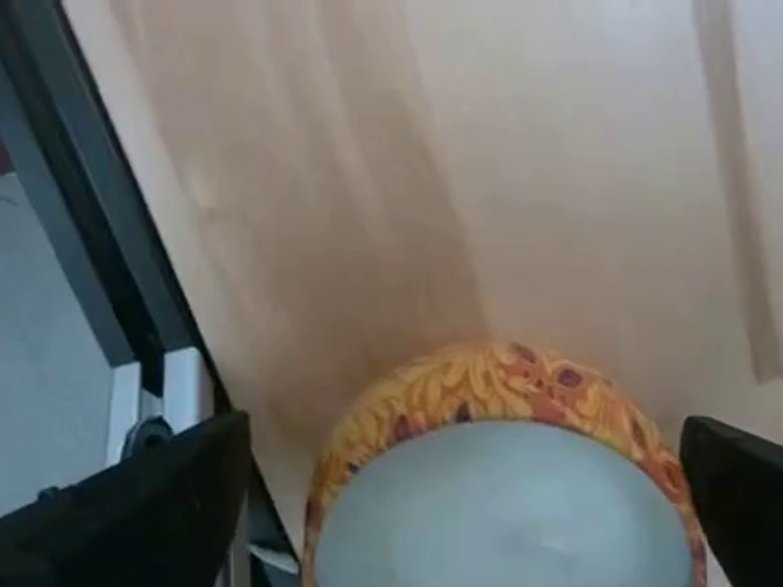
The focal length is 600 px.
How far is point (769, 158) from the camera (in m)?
0.10
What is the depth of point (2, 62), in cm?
10.0
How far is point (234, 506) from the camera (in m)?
0.10
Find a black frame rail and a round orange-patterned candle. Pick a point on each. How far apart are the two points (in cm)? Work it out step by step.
Black frame rail: at (123, 352), depth ≈ 11.5 cm
Round orange-patterned candle: at (502, 510), depth ≈ 9.3 cm
Gap in the image plane ≈ 7.4 cm
Depth gap = 11.5 - 9.3 = 2.2 cm
Straight-line distance = √(gap in the image plane² + depth gap²) = √(7.4² + 2.2²) = 7.7 cm
